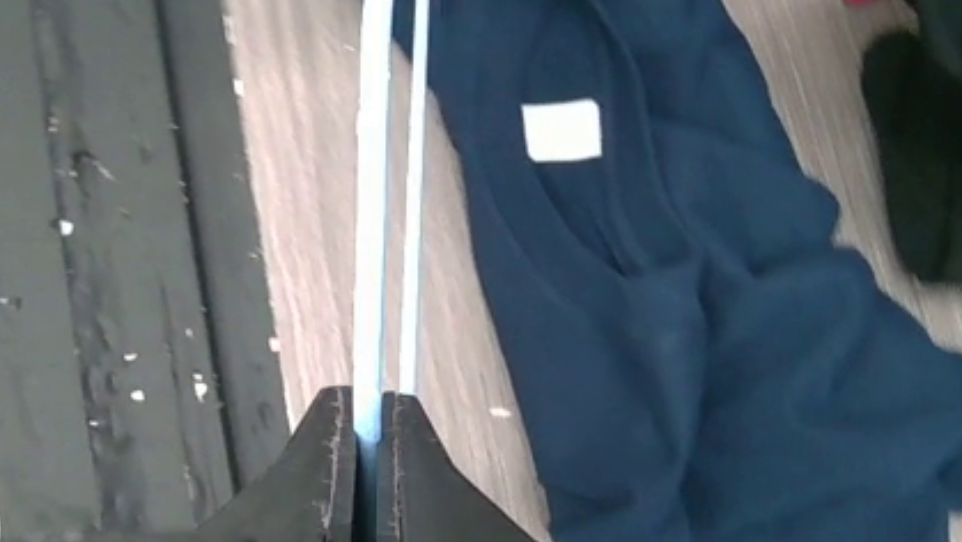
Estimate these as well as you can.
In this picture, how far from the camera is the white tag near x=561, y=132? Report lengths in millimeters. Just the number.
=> 410
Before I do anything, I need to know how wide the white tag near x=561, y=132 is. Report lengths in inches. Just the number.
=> 1.3
